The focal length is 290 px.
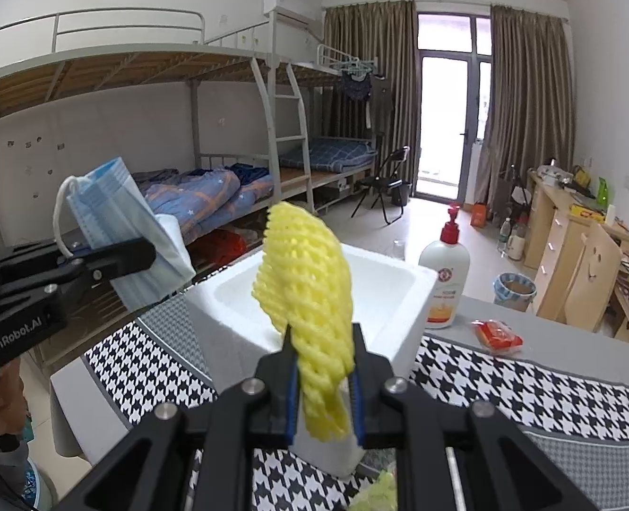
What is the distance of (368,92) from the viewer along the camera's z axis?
8.670 ft

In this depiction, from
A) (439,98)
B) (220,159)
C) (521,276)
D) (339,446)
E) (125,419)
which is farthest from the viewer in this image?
(439,98)

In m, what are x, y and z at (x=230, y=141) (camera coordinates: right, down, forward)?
(-0.874, -1.184, 2.768)

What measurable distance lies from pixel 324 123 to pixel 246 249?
2582 millimetres

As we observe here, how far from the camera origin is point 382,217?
2.994 meters

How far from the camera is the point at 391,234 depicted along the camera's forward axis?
8.557 ft

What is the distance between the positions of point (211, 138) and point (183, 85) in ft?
2.060

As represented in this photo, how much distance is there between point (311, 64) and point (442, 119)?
1.986 metres

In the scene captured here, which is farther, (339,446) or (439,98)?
(439,98)

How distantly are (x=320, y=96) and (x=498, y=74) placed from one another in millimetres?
2447

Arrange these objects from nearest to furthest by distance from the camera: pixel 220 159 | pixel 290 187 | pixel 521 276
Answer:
pixel 521 276 < pixel 290 187 < pixel 220 159

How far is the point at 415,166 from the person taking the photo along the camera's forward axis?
11.344 feet

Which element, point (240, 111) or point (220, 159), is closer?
point (220, 159)

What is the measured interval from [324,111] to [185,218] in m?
3.176

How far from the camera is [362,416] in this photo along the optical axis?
0.232 feet

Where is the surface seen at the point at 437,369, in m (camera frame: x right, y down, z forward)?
(0.168, 0.156, 0.350)

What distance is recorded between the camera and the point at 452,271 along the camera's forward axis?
37.3 centimetres

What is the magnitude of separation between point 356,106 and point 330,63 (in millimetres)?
920

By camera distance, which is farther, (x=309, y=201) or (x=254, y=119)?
(x=254, y=119)

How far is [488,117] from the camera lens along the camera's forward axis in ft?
8.720

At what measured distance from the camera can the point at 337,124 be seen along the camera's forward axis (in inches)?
147.87

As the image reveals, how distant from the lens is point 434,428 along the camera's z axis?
0.195ft

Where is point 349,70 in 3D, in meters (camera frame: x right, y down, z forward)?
(0.337, -1.830, 2.426)
